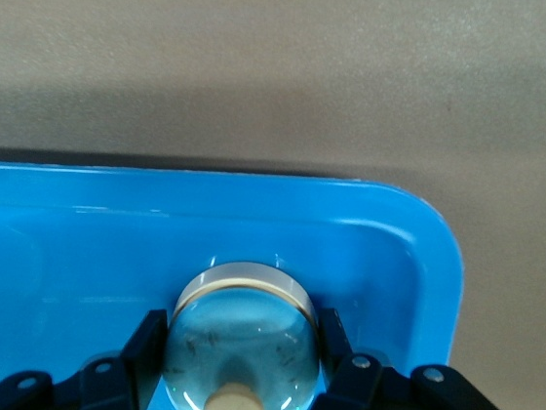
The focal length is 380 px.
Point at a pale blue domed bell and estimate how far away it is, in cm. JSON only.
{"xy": [243, 355], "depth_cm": 12.0}
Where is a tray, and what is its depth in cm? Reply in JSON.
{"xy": [420, 220], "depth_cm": 11.7}
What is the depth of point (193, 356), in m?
0.124
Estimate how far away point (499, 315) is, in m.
0.160
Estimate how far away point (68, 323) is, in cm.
16.4
